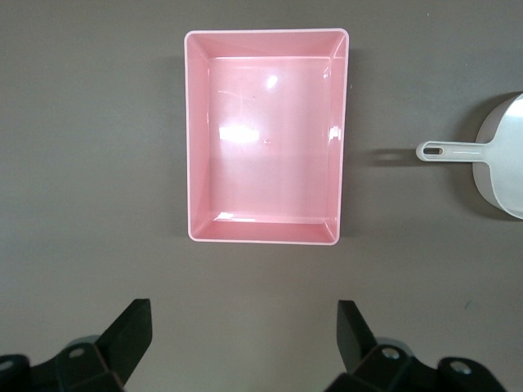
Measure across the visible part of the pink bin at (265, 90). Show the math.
True size ≈ 32.2 cm
Edges: (266, 30), (266, 242)
Apparent size = 242 − 30 = 212 px
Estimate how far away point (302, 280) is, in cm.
61.5
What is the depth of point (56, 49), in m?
0.579
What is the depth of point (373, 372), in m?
0.094
